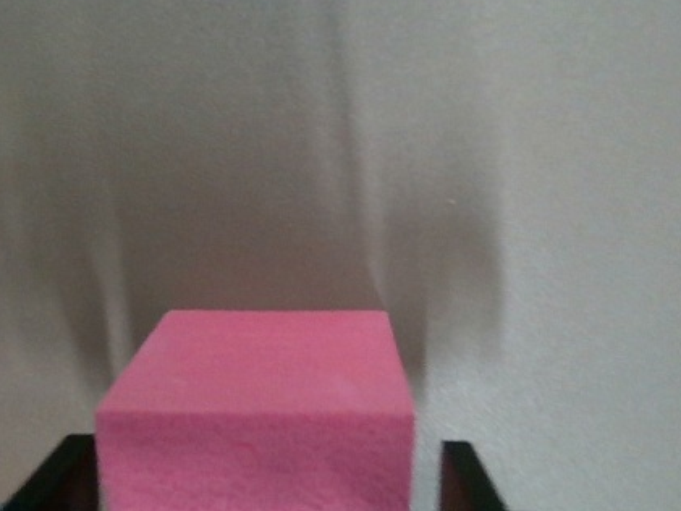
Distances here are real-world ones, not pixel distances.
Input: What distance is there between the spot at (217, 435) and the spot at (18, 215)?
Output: Around 9.3 centimeters
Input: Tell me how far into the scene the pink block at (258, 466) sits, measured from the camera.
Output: Around 11.7 centimeters
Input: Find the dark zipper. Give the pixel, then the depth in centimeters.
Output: Not in this picture
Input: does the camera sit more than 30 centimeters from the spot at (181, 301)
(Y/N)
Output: N
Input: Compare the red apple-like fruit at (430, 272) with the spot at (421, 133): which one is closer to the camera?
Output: Red apple-like fruit not visible
